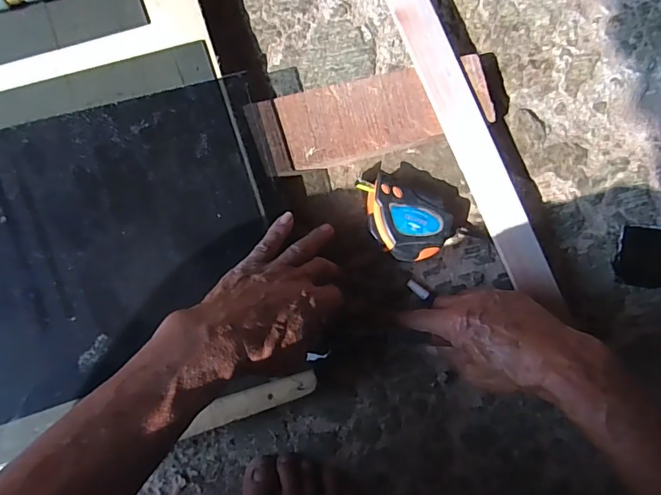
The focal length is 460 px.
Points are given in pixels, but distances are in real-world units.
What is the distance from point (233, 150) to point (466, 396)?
344mm

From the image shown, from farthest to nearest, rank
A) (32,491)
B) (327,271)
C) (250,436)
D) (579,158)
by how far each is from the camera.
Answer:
1. (579,158)
2. (250,436)
3. (327,271)
4. (32,491)

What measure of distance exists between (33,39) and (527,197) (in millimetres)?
515

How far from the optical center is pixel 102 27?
0.427 metres

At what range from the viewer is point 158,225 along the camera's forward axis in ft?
1.356

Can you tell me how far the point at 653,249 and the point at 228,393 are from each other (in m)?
0.466

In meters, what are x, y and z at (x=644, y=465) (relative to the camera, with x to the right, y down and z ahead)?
(0.209, 0.145, 0.306)

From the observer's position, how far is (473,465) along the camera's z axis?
0.478m

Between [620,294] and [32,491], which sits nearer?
[32,491]

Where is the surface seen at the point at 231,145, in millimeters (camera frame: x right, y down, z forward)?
(-91, -94, 423)

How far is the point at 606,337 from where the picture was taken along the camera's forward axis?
505 mm

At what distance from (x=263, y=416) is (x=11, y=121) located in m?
0.358

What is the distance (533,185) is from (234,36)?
358 mm

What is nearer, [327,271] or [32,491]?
[32,491]

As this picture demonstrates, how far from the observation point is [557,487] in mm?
484

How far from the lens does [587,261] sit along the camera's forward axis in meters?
0.500

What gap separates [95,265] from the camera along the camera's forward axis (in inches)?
15.81

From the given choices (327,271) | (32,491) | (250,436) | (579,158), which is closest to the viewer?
(32,491)

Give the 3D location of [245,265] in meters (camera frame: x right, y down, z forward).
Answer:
(-0.070, 0.015, 0.382)

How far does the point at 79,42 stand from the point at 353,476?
491mm

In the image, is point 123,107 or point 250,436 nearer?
point 123,107

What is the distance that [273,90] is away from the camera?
0.480m

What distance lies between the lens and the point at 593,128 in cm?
52.0
